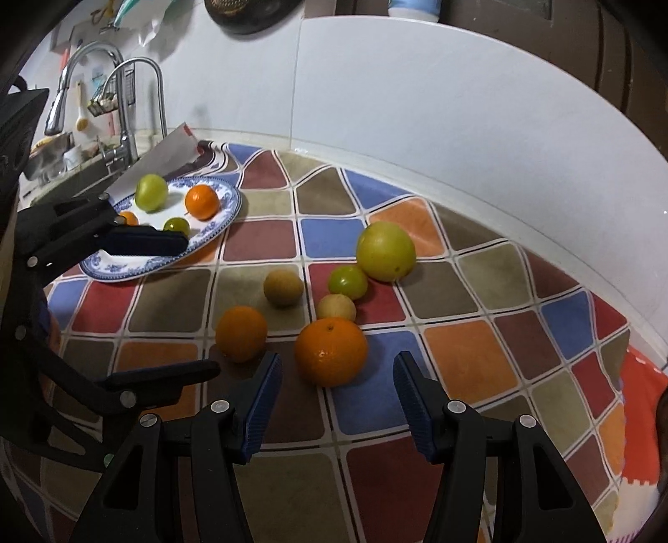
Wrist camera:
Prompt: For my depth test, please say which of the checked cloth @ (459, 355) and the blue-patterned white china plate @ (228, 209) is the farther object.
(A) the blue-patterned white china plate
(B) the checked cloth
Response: A

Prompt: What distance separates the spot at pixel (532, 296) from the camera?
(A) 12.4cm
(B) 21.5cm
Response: B

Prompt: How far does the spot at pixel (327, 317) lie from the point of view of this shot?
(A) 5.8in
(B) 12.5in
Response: A

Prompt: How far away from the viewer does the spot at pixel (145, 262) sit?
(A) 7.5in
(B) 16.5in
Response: A

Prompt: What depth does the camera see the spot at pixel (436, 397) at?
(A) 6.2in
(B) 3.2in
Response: B

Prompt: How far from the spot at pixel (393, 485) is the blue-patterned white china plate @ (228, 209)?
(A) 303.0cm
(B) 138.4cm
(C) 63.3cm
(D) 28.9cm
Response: D

